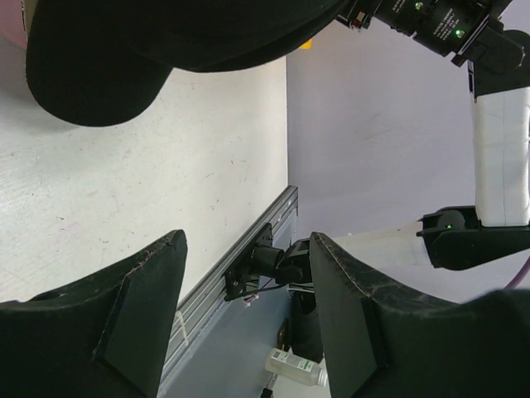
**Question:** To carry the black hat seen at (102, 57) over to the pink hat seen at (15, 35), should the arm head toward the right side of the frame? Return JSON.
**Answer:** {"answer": "no"}

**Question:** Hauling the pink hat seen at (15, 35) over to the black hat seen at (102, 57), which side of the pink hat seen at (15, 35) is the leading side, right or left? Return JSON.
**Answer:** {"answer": "right"}

